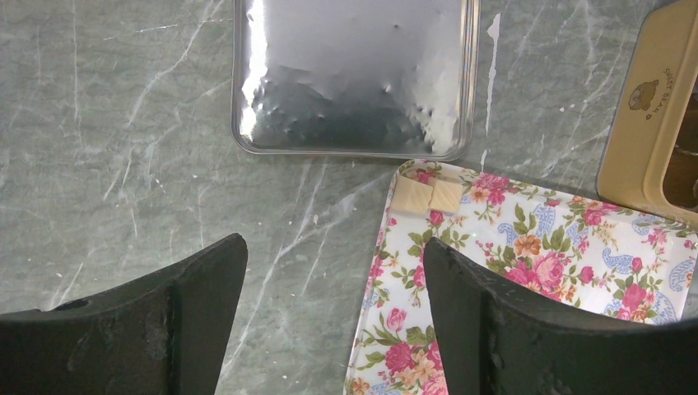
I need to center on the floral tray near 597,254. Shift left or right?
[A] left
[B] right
B
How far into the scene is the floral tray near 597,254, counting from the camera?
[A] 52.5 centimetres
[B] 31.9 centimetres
B
